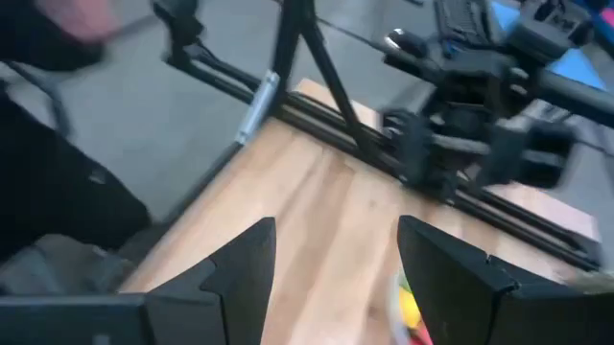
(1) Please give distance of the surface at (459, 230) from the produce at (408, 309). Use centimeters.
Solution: 24.3
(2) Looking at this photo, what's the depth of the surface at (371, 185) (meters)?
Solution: 0.628
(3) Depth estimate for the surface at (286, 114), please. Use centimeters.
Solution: 67.4
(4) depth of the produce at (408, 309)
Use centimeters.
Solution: 44.4
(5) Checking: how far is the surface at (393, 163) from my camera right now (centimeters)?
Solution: 65.1
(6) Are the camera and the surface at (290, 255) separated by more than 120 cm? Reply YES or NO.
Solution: NO.
